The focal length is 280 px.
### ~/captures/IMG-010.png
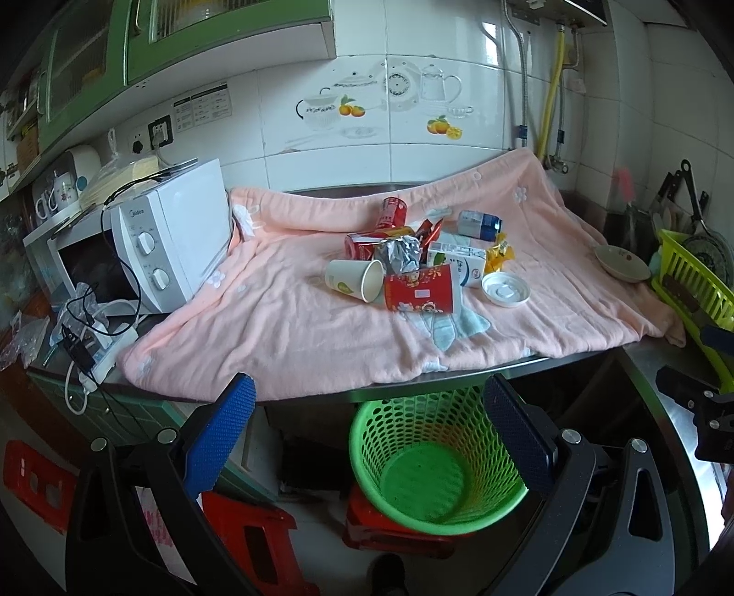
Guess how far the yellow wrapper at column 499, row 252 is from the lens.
around 20.2 inches
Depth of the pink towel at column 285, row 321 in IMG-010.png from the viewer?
around 17.5 inches
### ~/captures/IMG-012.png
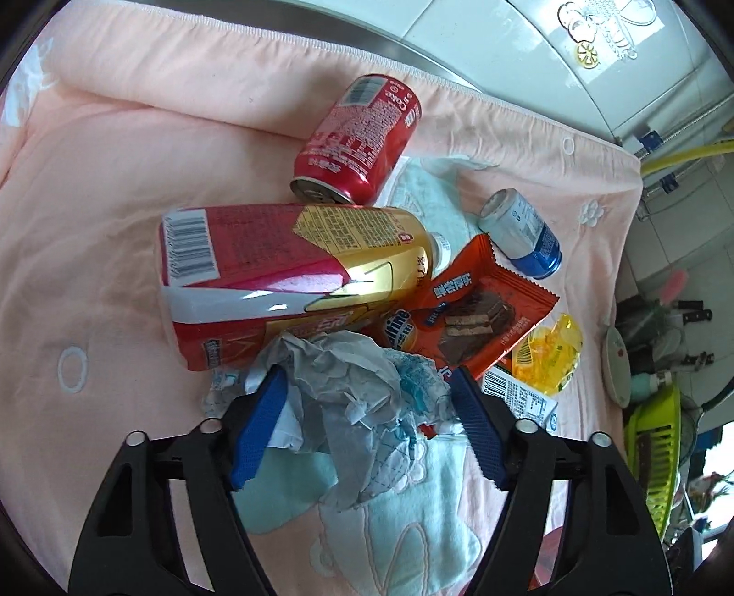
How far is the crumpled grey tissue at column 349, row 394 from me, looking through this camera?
around 3.8 inches
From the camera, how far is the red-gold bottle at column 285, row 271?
around 4.1 inches
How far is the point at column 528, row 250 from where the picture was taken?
around 11.1 inches
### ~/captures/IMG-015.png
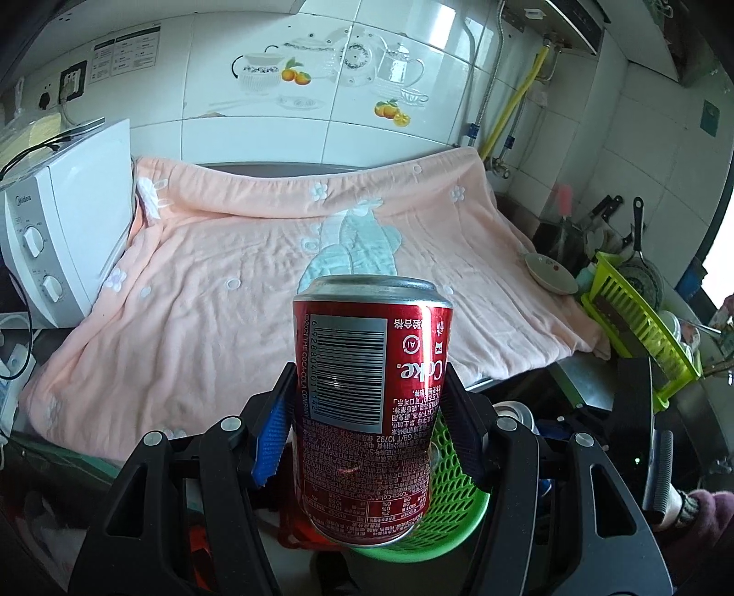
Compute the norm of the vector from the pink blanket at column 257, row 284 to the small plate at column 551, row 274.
around 29.8 inches
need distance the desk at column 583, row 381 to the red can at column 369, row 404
around 22.6 inches
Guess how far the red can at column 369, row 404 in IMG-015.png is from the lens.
around 3.2 inches
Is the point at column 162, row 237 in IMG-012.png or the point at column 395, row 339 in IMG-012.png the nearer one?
the point at column 162, row 237 in IMG-012.png
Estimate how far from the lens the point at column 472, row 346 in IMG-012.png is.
around 5.5 inches
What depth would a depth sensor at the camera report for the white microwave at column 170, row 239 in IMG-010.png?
around 15.6 inches
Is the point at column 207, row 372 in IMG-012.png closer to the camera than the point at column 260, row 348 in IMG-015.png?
yep
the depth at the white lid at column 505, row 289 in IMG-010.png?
around 19.2 inches
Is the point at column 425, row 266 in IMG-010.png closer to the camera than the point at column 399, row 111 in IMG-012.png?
nope
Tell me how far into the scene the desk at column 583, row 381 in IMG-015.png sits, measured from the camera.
around 17.0 inches
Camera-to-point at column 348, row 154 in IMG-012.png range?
around 6.2 inches
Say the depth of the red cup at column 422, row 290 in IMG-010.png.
around 16.2 inches
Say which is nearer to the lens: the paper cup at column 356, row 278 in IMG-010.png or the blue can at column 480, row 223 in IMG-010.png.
the paper cup
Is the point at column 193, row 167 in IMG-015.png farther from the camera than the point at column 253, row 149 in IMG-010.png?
nope
